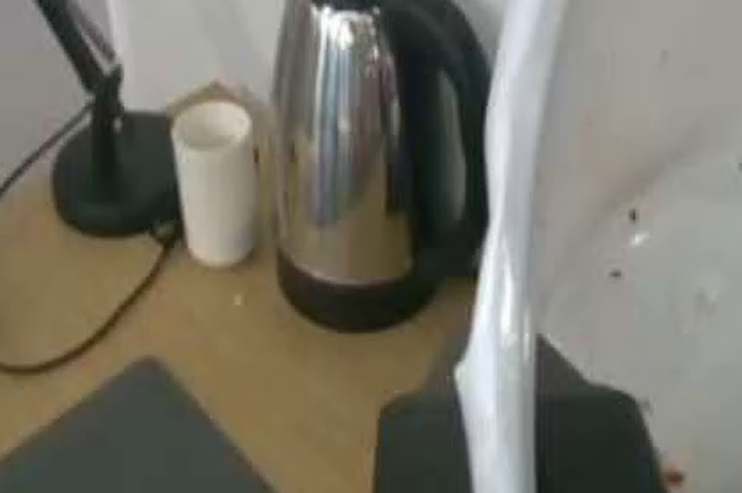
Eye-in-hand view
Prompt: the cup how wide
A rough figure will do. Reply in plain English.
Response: Around 68 millimeters, I'd say.

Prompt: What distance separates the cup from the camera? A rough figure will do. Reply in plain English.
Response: The depth is 770 millimeters.

